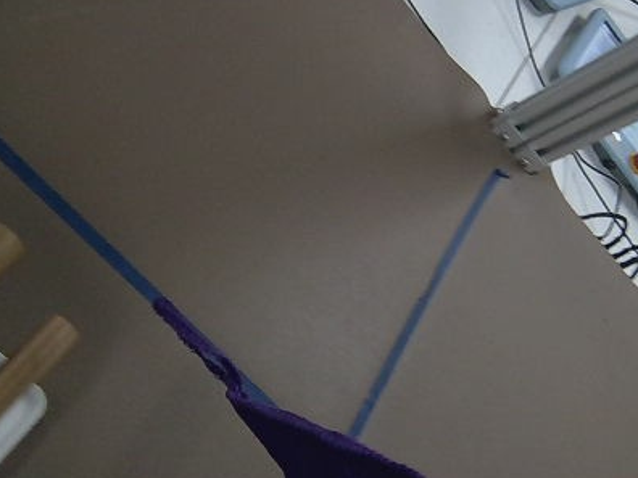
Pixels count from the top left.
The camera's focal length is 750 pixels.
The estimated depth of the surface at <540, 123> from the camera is 0.708 m.
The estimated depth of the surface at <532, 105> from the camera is 0.700 m.
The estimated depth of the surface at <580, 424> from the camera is 0.620 m.
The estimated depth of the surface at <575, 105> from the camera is 0.673 m.
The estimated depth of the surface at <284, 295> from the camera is 0.506 m.
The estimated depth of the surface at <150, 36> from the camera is 0.519 m.
